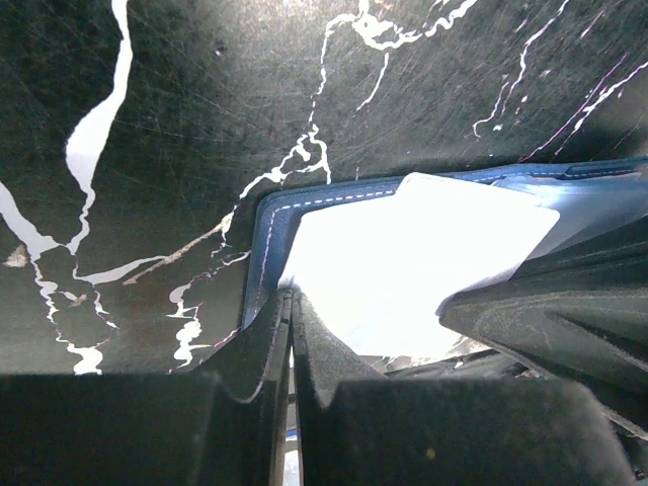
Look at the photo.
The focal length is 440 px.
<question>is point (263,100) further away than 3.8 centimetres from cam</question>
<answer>Yes.</answer>
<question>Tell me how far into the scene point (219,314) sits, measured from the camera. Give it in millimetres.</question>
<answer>~148 millimetres.</answer>
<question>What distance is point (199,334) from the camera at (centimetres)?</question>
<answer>~15.5 centimetres.</answer>
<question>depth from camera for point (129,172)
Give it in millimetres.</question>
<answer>~88 millimetres.</answer>
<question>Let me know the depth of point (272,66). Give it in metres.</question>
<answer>~0.082 metres.</answer>
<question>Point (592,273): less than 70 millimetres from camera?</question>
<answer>No.</answer>
